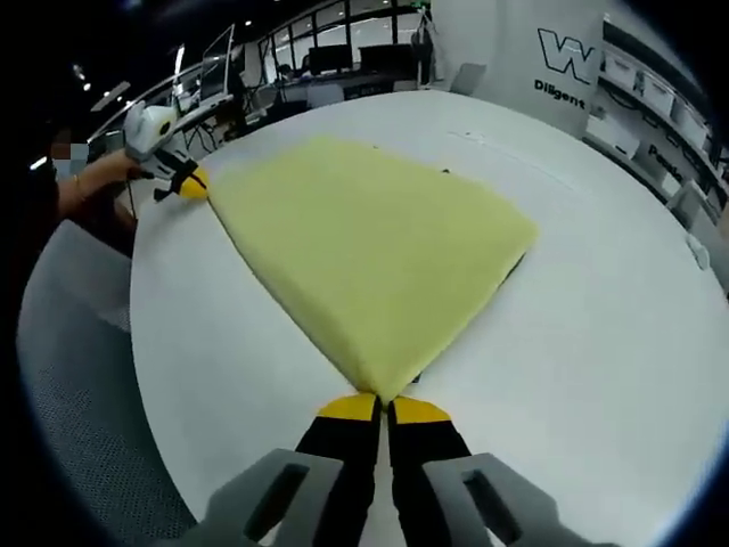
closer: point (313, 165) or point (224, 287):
point (224, 287)
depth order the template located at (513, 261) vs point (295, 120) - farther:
point (295, 120)
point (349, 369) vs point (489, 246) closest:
point (349, 369)
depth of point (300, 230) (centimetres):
20.0
